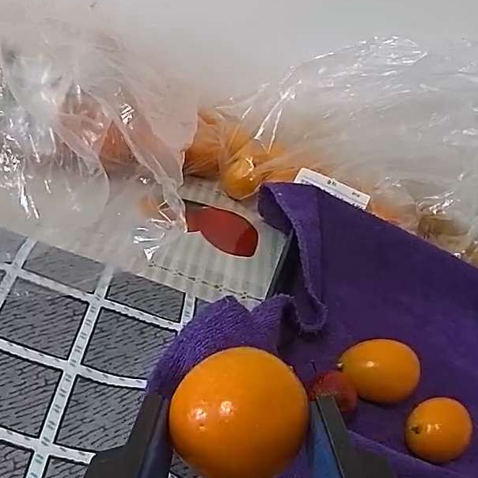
Question: Which side of the kumquats, left or right from the camera's view, can a gripper come in from sideways with no risk of bumping the smaller orange at (239, 415)?
a) right
b) left
Answer: a

Question: If a vertical line is drawn on the image halfway between the kumquats and the smaller orange at (239, 415), is the kumquats to its right or left?
a) right
b) left
Answer: a

Question: Towing the kumquats and the smaller orange at (239, 415) away from the lens together, is the smaller orange at (239, 415) the trailing one?
a) yes
b) no
Answer: a

Question: Does the kumquats miss out on being the more distant of it and the smaller orange at (239, 415) from the lens?
a) yes
b) no
Answer: b

